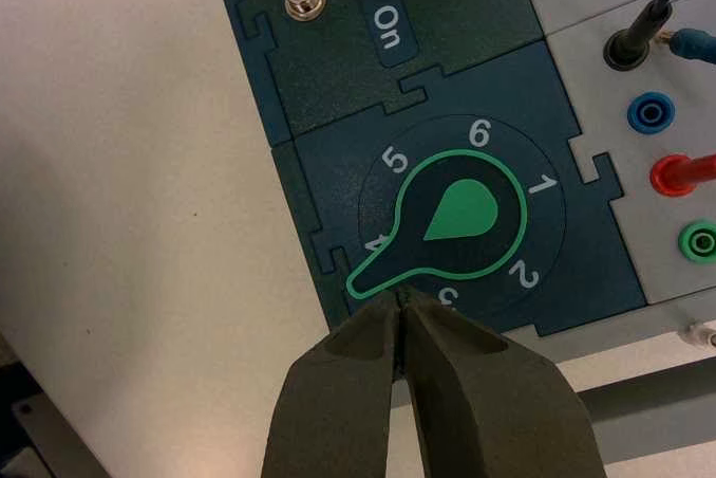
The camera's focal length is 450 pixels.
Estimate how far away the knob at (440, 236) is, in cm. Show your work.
True size ≈ 3.7 cm
Opposite edges: (395, 210), (496, 269)
Size in the image = √((496 − 395)² + (269 − 210)²) = 117 px
Distance from the camera = focal length × true size / size in the image = 450 × 3.7 / 117 = 14.2 cm
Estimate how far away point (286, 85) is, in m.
0.175
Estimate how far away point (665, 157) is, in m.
0.147
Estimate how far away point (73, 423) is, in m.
0.299
